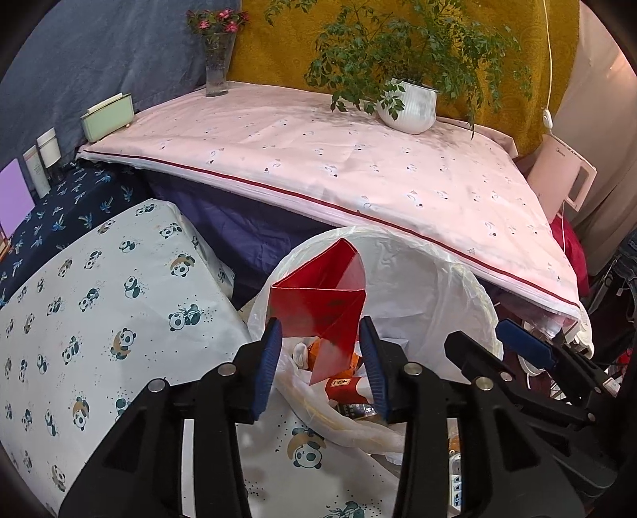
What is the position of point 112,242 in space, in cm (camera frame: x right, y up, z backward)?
(-30.1, 2.3, -26.1)

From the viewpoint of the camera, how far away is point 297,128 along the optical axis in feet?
1.55

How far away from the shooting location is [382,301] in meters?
0.37

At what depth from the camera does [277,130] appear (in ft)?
1.49

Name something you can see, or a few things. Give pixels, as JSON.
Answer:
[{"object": "panda-print cover", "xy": [99, 319]}]

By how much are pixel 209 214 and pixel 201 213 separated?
0.106 ft

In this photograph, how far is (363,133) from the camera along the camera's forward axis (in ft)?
1.61

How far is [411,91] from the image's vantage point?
452mm

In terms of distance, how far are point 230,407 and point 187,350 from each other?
15.8cm

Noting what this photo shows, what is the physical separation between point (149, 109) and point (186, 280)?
879 mm

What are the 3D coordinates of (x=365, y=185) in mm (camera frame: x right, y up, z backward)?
(63, 100, -321)

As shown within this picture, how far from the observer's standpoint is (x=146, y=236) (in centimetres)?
27.7

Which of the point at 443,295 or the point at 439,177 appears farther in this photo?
the point at 439,177

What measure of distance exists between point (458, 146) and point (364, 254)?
510 mm

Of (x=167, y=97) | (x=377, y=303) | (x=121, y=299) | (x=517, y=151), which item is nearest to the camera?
(x=121, y=299)

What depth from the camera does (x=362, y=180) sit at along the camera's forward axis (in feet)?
1.08

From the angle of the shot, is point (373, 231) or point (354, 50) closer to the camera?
point (373, 231)

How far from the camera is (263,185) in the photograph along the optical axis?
0.32 meters
